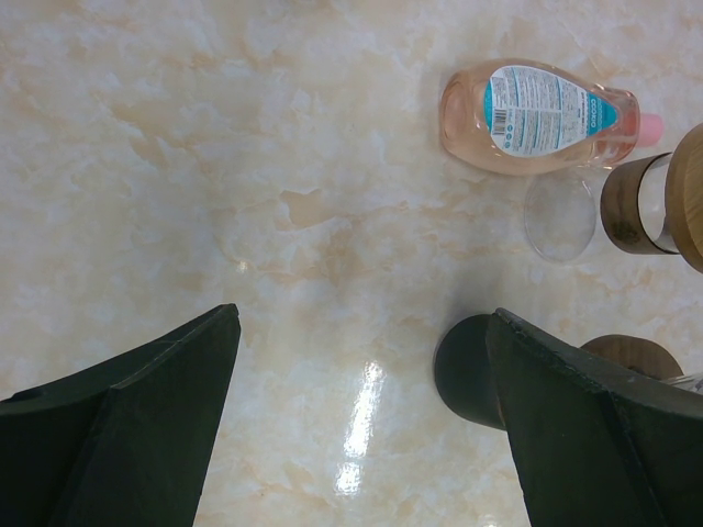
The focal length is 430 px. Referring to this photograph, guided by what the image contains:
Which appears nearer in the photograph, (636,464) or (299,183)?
(636,464)

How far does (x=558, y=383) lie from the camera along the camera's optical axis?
0.09 metres

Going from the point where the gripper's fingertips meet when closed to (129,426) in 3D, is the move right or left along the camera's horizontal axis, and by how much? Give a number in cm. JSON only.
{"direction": "left", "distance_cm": 4.5}

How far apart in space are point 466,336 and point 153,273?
9.45 inches

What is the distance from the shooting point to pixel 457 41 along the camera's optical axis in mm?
359

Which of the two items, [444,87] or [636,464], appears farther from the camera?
[444,87]

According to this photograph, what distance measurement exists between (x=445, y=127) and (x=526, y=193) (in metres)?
0.10

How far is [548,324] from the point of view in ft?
1.29

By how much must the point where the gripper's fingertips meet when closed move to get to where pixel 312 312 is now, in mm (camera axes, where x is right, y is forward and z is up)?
(-35, 176, -17)

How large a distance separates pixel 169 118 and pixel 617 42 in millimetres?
417

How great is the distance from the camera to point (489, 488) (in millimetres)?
376

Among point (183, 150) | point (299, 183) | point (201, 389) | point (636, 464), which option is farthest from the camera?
point (299, 183)

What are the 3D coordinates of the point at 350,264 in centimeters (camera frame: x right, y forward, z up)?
(-0.5, 33.4, 0.0)

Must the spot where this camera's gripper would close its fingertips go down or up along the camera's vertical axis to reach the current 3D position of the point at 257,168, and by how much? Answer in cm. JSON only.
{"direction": "up", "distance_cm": 8.8}

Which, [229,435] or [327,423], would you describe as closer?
[229,435]

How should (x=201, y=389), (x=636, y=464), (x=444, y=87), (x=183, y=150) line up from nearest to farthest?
(x=636, y=464) → (x=201, y=389) → (x=183, y=150) → (x=444, y=87)

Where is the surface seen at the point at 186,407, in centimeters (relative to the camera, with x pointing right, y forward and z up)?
(-4.3, 10.7, -3.6)

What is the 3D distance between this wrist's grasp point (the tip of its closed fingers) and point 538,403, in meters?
0.06

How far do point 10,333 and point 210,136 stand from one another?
17.9 cm

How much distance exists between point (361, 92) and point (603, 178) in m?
0.25

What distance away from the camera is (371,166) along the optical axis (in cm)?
33.8

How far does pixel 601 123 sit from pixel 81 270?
0.40 meters

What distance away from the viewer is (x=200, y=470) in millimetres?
117

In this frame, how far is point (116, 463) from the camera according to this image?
78 mm

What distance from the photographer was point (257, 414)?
314 mm

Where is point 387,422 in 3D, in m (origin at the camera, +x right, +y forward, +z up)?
(0.024, 0.345, -0.127)

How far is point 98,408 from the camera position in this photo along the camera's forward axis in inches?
2.85
